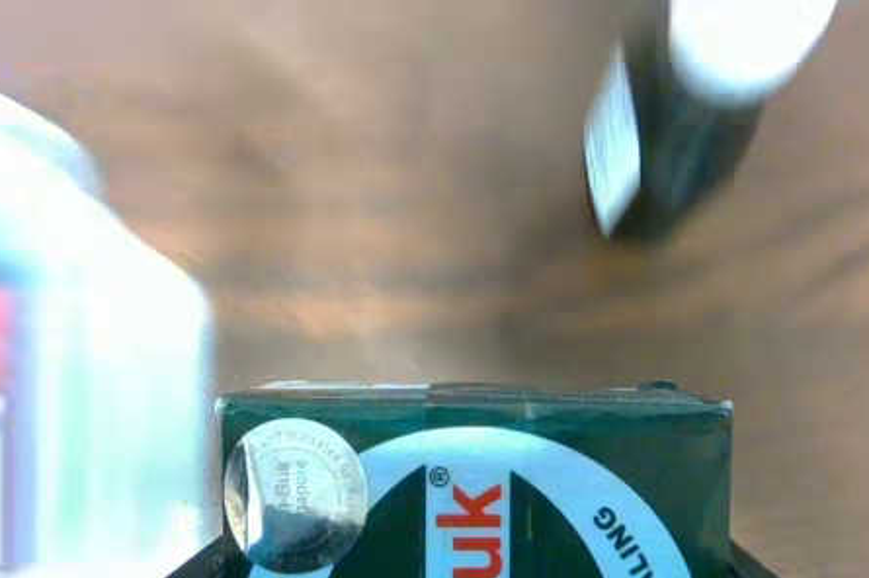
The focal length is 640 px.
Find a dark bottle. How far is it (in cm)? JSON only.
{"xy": [700, 67], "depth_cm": 13.7}
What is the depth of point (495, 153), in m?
0.241
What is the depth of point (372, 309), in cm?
23.2
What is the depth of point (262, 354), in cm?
22.9
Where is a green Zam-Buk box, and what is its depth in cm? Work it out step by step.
Position in the image: (477, 543)
Edges: (227, 542), (729, 542)
Size in pixels = 729 - 227 = 502 px
Actual size ≈ 6.0 cm
Depth = focal length * actual size / size in pixels = 640 * 6.0 / 502 = 7.6 cm
